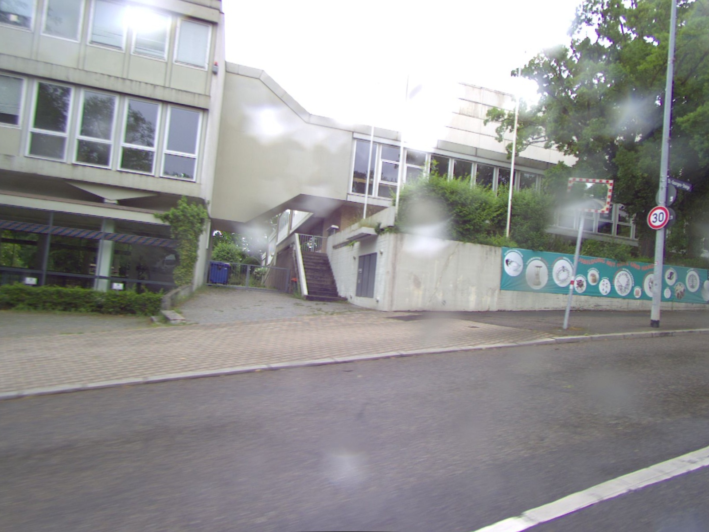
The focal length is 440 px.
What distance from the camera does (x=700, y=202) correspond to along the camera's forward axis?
20.5 meters

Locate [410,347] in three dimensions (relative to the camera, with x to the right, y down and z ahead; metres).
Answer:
(0.97, 1.36, 7.57)

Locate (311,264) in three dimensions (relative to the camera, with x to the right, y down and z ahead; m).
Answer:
(-2.11, -0.06, 21.30)

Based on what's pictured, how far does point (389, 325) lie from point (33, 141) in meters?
15.4

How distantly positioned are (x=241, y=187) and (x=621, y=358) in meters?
18.7

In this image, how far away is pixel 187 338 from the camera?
785 centimetres

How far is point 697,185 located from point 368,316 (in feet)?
50.0

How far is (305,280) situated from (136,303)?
7.16 meters

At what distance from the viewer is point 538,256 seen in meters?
15.9

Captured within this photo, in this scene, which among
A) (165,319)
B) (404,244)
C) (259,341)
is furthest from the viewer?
(404,244)

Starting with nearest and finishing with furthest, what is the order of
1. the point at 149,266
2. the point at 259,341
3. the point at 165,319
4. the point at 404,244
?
the point at 259,341, the point at 165,319, the point at 404,244, the point at 149,266

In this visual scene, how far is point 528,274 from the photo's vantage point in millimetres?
15649

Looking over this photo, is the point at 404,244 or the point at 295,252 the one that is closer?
the point at 404,244

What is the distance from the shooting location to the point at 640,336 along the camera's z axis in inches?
395

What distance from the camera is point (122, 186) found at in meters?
16.4

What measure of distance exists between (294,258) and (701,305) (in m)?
18.3

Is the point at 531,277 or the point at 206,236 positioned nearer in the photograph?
the point at 531,277

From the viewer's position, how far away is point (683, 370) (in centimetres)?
674

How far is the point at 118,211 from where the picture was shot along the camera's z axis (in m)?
15.8

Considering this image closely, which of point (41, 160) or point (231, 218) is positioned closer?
point (41, 160)

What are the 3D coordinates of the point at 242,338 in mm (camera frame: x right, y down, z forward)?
(-2025, 1265, 7859)

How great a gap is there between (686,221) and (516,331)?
17128mm

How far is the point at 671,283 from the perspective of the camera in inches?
724
